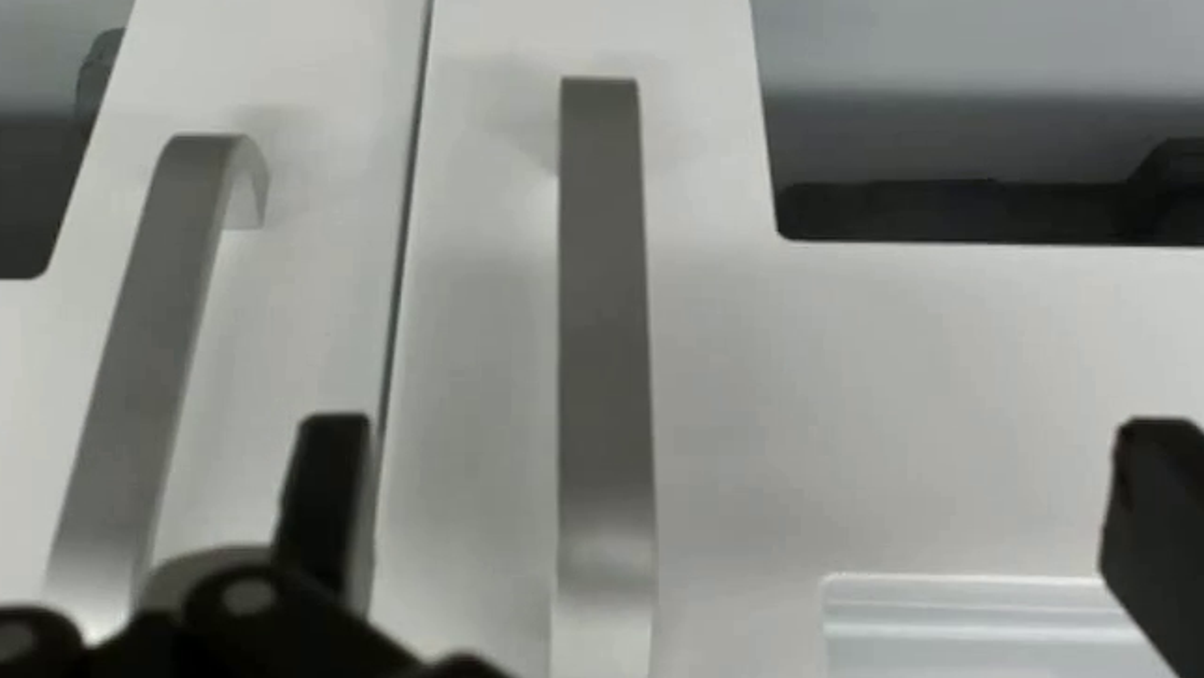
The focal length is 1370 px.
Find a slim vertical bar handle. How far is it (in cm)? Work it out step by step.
Pixel: (600, 641)
Opposite edges: (558, 402), (649, 404)
Apparent size = sqrt((649 - 558)^2 + (404 - 402)^2) = 91 px
Physical size ≈ 1.2 cm
Distance from the camera = focal length * physical size / apparent size = 1370 * 1.2 / 91 = 18.1 cm
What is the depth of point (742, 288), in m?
0.233
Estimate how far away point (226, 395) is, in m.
0.229
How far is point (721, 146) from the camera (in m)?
0.253
